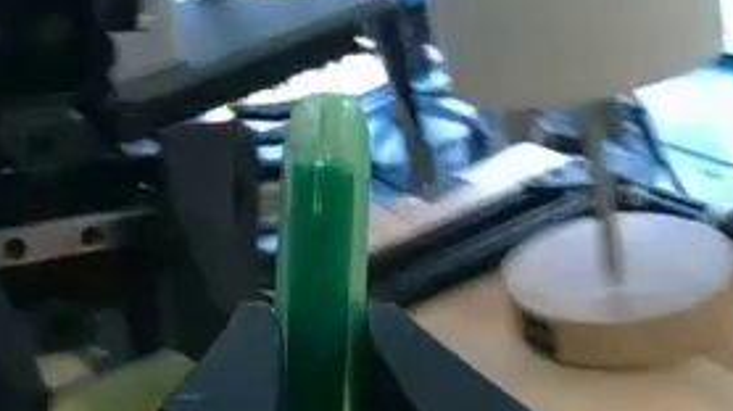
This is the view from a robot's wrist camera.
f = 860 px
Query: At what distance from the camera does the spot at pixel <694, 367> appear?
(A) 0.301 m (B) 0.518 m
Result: B
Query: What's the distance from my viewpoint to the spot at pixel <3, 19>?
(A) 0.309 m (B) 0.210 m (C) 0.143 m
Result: B
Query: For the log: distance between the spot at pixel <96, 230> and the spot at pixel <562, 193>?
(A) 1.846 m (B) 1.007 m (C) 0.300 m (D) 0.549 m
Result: D
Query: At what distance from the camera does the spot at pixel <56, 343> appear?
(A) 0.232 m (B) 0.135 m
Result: A
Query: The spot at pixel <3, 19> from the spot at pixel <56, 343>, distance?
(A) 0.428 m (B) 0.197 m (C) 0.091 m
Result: C
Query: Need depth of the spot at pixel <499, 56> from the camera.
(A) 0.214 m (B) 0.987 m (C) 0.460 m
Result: C
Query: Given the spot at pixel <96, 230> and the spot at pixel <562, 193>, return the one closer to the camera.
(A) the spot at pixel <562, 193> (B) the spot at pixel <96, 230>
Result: B
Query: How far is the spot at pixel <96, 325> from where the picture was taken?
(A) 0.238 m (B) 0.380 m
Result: A
